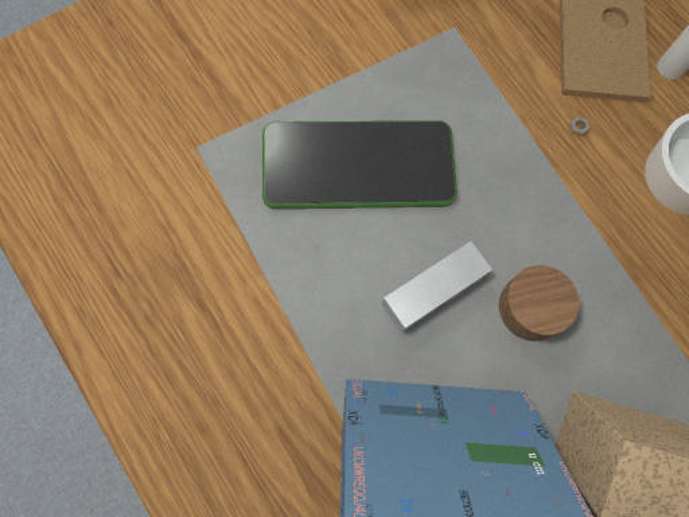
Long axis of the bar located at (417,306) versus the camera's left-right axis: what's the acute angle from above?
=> Roughly 34°.
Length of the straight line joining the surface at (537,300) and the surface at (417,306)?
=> Roughly 8 cm.
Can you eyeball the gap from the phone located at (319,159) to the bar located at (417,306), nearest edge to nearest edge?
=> Roughly 4 cm.
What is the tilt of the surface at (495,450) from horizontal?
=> Roughly 56°.
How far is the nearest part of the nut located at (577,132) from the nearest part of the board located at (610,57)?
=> Roughly 2 cm.
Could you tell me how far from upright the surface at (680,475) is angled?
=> Roughly 68°.
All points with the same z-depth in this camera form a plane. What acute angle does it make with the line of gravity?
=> Roughly 72°.
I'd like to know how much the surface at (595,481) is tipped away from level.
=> Roughly 90°.
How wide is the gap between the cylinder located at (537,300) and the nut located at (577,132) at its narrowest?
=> Roughly 12 cm.
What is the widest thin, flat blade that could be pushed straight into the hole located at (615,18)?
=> Roughly 2 cm.
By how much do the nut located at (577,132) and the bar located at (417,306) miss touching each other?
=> Roughly 13 cm.
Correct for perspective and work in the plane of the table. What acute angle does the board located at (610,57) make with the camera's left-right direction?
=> Roughly 85°.
